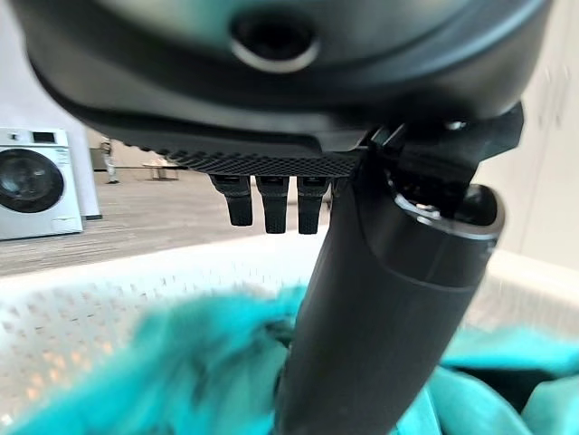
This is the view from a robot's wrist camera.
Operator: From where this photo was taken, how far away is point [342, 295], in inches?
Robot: 2.9 in
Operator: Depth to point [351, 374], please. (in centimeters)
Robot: 9.5 cm
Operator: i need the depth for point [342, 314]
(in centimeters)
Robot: 7.5 cm
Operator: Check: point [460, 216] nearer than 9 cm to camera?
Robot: Yes
